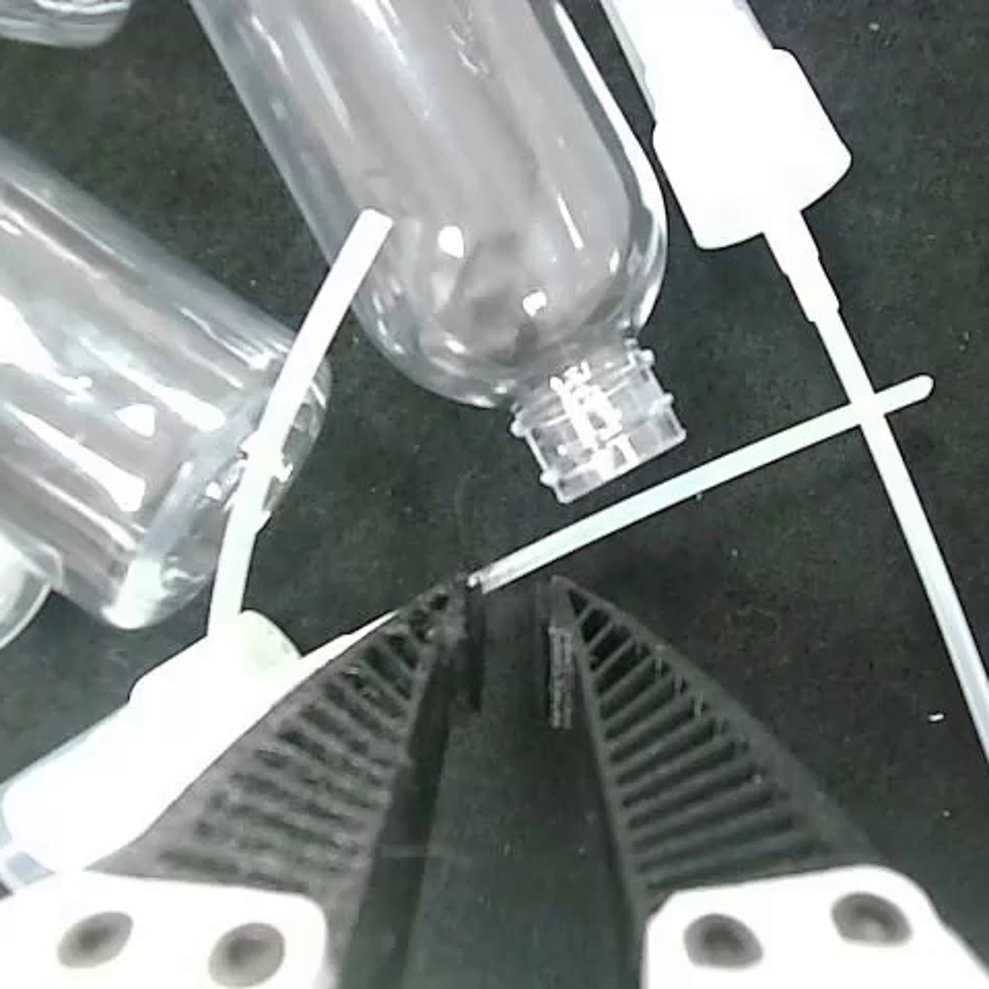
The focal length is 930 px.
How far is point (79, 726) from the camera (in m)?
0.135
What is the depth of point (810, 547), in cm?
14.1
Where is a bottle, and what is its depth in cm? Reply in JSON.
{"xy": [460, 118], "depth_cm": 10.7}
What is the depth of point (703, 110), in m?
0.130
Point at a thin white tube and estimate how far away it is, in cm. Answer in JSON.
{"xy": [520, 565], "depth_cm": 13.8}
